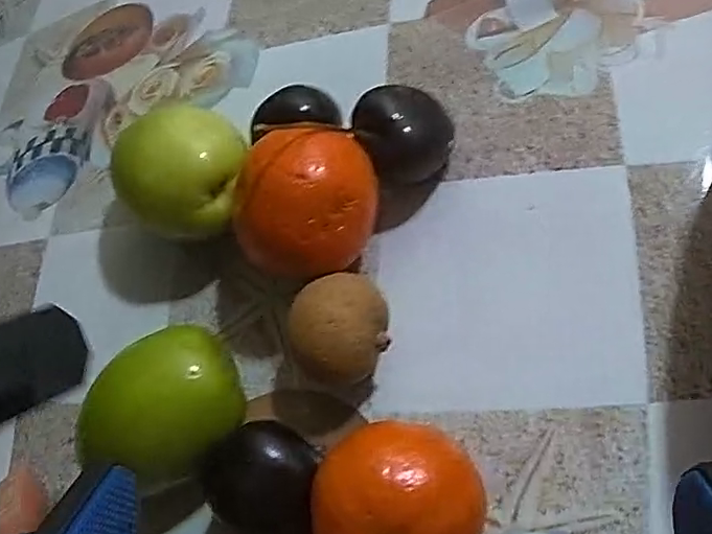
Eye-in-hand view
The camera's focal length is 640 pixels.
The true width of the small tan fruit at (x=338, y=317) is 0.023m.
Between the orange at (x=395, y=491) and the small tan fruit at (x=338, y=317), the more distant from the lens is the small tan fruit.
